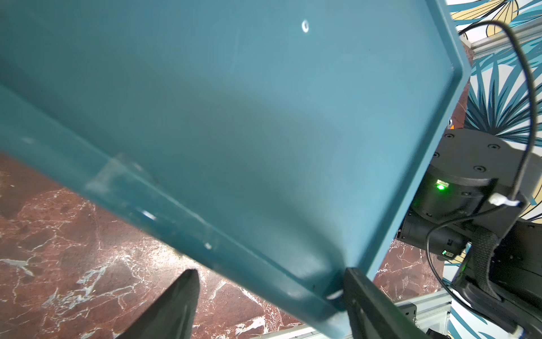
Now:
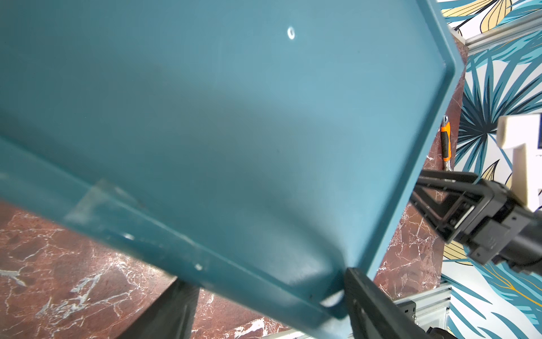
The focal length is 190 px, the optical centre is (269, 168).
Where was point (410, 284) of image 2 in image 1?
[411, 287]
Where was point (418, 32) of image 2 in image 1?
[427, 32]
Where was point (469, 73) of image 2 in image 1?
[474, 77]
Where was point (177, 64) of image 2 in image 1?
[196, 57]
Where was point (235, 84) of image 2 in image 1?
[249, 79]
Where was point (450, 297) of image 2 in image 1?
[452, 301]
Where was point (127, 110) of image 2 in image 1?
[149, 100]
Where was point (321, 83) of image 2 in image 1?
[331, 80]
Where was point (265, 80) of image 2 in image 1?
[278, 75]
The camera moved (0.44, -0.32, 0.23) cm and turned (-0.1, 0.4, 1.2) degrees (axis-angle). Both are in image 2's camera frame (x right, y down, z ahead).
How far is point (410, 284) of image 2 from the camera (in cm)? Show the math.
Match in image 1: (411, 287)
Lens distortion: small, but non-square pixels can throw off triangulation
Estimated depth: about 52.1 cm
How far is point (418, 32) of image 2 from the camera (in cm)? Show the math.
Match in image 1: (427, 32)
Lens distortion: small, but non-square pixels can throw off triangulation
Estimated depth: about 13.2 cm
